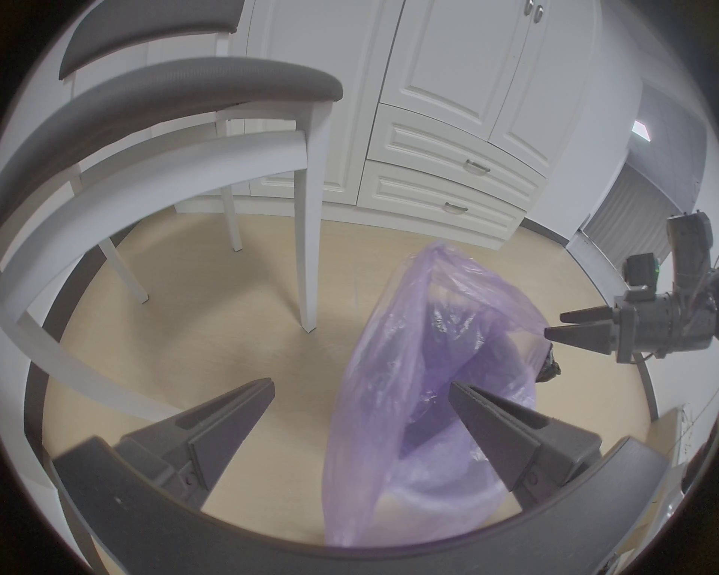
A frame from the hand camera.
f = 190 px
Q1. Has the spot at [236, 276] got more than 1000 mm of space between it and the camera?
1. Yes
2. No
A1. 2.

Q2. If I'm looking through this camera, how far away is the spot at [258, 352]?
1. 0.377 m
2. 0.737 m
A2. 1.

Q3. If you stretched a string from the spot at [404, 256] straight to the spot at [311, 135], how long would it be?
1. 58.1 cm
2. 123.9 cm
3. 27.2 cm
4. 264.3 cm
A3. 1.

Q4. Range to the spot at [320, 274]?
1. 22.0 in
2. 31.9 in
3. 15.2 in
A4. 1.

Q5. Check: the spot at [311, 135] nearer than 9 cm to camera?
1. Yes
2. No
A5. 2.

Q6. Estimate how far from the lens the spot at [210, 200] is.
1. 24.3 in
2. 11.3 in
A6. 1.

